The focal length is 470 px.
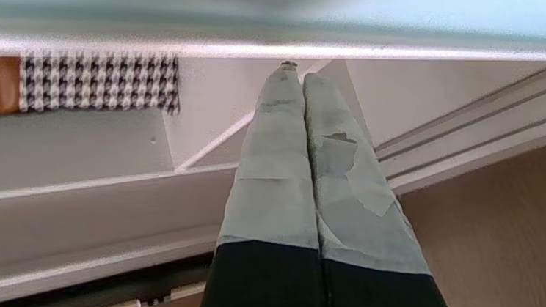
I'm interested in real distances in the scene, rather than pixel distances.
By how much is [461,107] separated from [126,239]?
591mm

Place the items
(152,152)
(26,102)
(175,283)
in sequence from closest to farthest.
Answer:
(26,102), (152,152), (175,283)

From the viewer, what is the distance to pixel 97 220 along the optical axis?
2.168 ft

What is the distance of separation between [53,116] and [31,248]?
17.6cm

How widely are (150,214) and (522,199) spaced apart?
624mm

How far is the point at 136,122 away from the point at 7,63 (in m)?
0.204

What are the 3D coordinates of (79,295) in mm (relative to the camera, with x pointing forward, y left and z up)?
(784, 319, -233)

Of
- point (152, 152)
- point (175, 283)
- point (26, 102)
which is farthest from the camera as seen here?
point (175, 283)

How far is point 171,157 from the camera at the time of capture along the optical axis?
0.728 m

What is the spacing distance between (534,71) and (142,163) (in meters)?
0.608

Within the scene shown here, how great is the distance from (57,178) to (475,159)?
0.662 meters

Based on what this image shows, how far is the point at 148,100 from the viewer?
0.655 meters

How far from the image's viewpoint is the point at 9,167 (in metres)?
0.591

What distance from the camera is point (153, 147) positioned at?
0.713m

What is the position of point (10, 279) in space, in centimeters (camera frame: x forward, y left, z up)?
(58.4, 32.5, -15.6)

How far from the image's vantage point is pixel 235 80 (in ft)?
1.848

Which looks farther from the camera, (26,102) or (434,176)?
(434,176)

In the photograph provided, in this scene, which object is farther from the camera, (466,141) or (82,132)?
(466,141)

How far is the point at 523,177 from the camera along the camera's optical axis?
831 millimetres

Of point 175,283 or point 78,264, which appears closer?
point 78,264

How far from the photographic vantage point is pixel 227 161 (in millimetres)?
783

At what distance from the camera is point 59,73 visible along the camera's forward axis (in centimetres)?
57.6

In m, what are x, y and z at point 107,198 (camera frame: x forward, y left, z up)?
(0.679, 0.239, -0.065)
